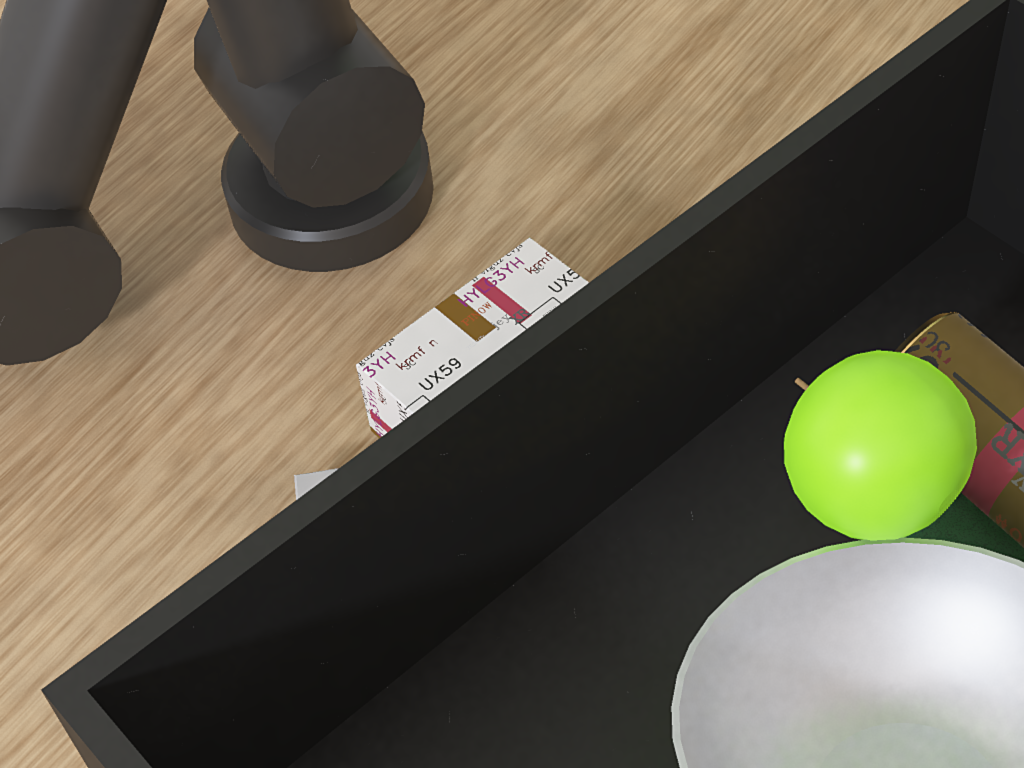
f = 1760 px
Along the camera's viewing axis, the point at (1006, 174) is 38.9 inches out.
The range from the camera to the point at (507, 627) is 35.1 inches.
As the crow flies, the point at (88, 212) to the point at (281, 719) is 12.2 inches.
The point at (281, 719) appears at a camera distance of 32.3 inches.
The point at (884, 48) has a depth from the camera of 44.7 inches.
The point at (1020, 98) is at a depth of 37.2 inches.
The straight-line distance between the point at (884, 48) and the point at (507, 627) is 19.0 inches.
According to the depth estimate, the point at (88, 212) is 37.6 inches from the camera.
